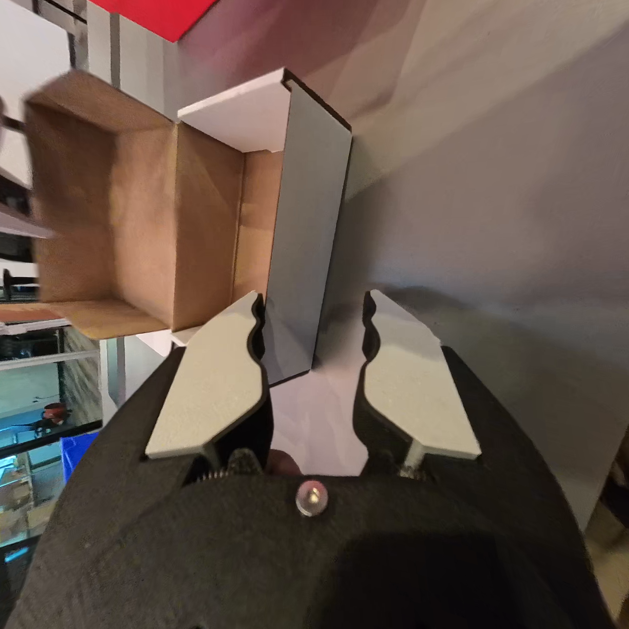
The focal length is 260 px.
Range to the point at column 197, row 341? It's about 92 millimetres away.
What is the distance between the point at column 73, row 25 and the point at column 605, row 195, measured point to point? My estimate is 5402 millimetres.
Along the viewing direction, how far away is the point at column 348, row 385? It's 168 millimetres away.
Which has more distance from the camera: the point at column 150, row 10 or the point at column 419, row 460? That would be the point at column 150, row 10.
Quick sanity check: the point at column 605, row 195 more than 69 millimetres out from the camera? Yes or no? Yes
